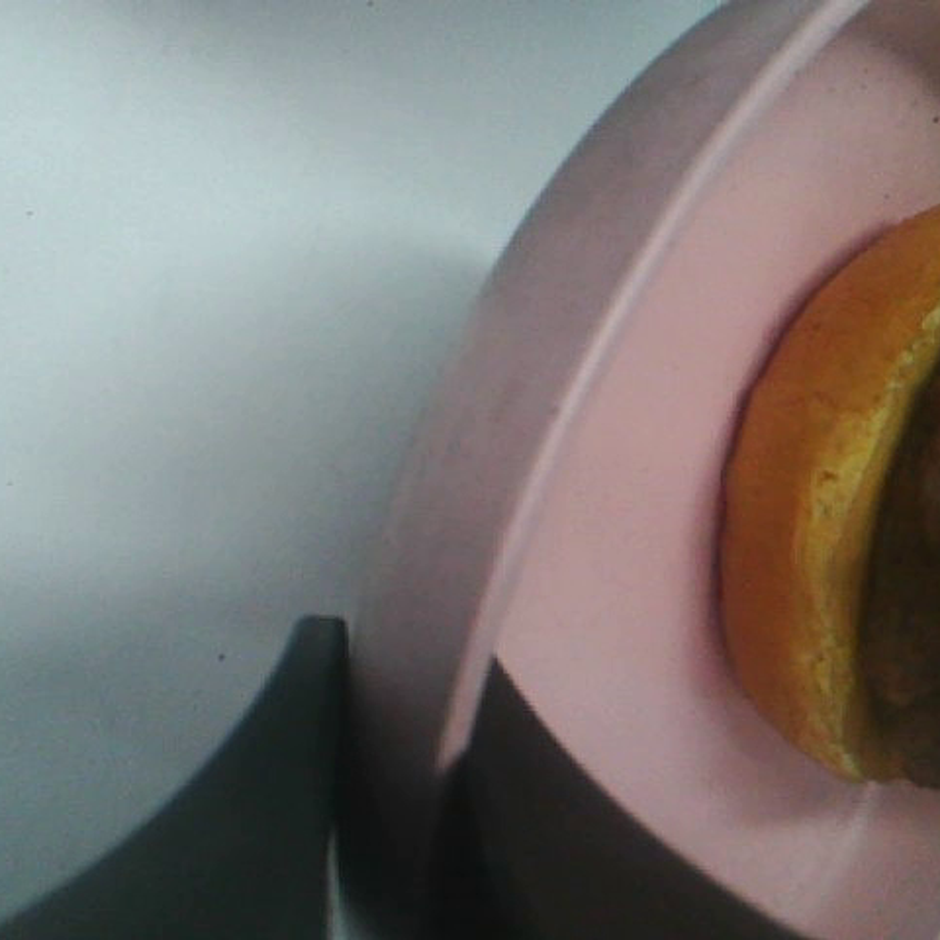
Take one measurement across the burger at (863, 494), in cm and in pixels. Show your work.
Physical span ~ 7.8 cm
Opposite edges: (863, 249), (863, 778)
Span in pixels = 778 - 249 = 529 px
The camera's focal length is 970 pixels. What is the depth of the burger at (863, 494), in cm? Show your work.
Distance = focal length * physical span / span in pixels = 970 * 7.8 / 529 = 14.3 cm
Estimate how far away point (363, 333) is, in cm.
26.4
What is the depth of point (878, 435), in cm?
13.4
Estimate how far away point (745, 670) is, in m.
0.154
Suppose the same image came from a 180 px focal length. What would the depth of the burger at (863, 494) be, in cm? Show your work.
Distance = focal length * physical span / span in pixels = 180 * 7.8 / 529 = 2.7 cm
